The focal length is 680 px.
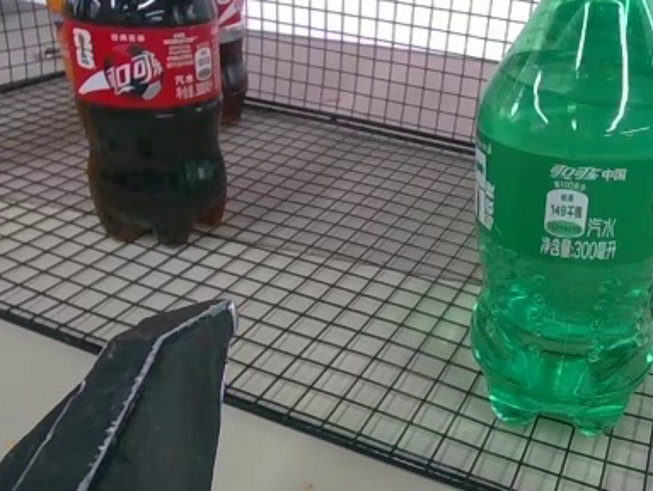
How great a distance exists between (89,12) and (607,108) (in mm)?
207

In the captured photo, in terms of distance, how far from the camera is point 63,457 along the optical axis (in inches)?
2.54

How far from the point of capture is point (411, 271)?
307 mm

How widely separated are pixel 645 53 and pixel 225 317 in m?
0.139

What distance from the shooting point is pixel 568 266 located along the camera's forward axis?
0.622 ft

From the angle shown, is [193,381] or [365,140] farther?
[365,140]

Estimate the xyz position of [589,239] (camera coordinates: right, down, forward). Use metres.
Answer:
(0.074, -0.002, 0.183)

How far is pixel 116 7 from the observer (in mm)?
277

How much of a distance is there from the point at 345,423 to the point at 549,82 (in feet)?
0.417

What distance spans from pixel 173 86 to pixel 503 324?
0.171 metres

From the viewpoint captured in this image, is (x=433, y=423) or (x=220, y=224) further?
(x=220, y=224)

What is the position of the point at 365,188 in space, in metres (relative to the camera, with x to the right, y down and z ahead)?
(0.023, -0.033, 0.383)

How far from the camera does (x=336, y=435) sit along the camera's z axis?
0.719 ft

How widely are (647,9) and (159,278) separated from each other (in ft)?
0.718

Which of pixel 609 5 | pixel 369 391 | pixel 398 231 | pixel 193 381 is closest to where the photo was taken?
pixel 193 381

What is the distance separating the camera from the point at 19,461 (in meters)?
0.065

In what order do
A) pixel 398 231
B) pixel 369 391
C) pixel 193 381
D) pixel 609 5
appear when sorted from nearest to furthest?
pixel 193 381 < pixel 609 5 < pixel 369 391 < pixel 398 231

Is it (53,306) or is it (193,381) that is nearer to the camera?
(193,381)

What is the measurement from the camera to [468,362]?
25.3 centimetres

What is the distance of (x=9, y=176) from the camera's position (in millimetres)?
389

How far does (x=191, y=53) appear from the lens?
0.289m

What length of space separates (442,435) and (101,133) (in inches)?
7.54

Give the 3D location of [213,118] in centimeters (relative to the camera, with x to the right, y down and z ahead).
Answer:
(-5.0, -5.7, 30.9)
